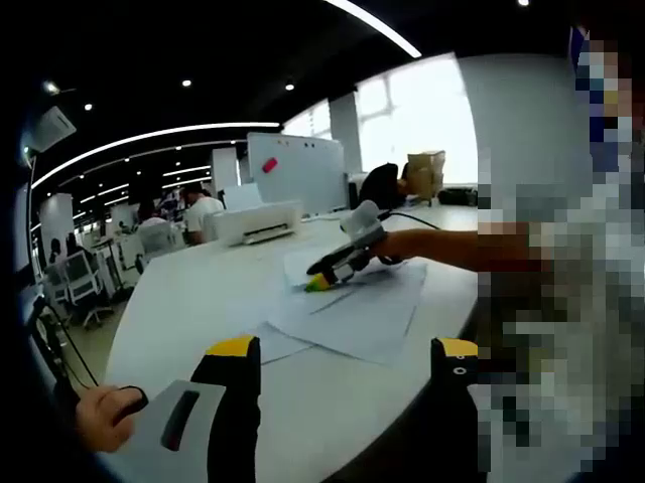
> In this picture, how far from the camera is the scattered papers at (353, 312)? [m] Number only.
0.32
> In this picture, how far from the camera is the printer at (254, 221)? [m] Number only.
0.90
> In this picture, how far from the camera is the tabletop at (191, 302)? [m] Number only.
0.36
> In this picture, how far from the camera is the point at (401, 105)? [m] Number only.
2.50
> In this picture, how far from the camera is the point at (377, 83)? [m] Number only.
2.64
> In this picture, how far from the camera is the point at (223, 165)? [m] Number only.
4.96
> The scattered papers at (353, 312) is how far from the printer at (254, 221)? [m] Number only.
0.74
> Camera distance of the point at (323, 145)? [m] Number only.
1.59
